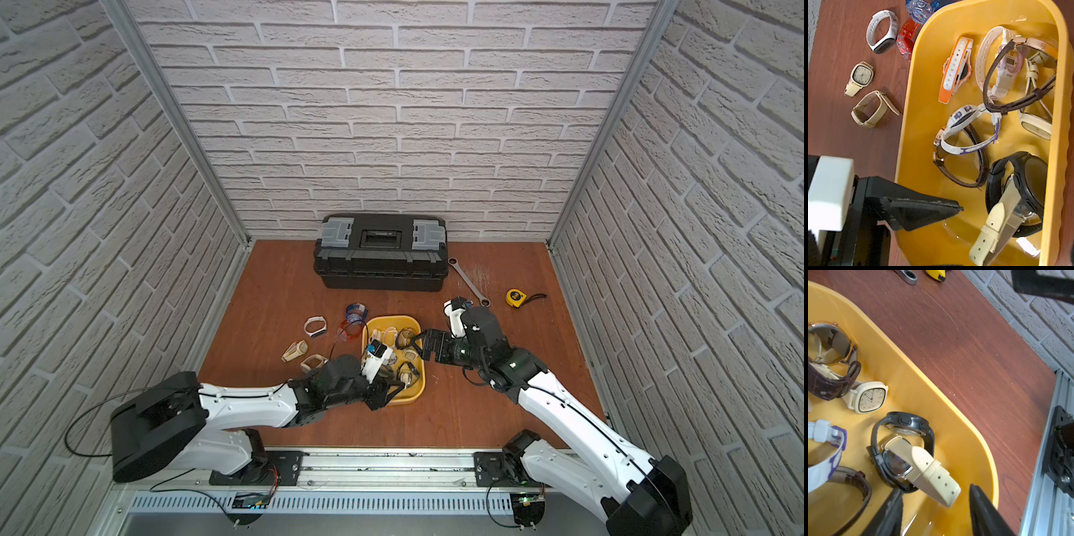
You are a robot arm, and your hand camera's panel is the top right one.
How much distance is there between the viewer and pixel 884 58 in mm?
433

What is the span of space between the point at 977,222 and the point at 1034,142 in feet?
0.336

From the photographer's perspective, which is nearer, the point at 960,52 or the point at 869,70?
the point at 960,52

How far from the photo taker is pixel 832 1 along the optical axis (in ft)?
1.930

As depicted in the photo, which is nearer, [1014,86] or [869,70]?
[1014,86]

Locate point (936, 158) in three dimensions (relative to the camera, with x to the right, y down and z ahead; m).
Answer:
(-0.005, 0.025, 0.307)

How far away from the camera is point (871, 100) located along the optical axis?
1.448 ft

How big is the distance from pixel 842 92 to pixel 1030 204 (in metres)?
0.419

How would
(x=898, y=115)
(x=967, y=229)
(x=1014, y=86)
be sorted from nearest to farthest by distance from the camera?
(x=1014, y=86)
(x=967, y=229)
(x=898, y=115)

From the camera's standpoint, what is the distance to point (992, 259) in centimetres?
23.0

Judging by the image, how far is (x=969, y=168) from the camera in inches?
11.92

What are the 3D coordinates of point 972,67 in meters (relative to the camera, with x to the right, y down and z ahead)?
(0.036, -0.072, 0.304)

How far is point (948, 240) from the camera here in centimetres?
29.7

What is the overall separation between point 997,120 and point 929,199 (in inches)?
3.98

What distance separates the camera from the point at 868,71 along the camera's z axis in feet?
1.464

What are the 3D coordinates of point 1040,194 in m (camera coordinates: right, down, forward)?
(0.080, 0.045, 0.220)

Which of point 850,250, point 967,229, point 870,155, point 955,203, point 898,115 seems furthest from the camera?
point 870,155

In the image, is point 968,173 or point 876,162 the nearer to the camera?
point 968,173

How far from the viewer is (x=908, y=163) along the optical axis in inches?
11.87

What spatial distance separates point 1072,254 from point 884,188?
0.149m

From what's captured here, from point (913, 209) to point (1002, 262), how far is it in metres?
0.104

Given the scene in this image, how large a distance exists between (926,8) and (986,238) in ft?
0.811

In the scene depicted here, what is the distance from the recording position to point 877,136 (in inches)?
16.87
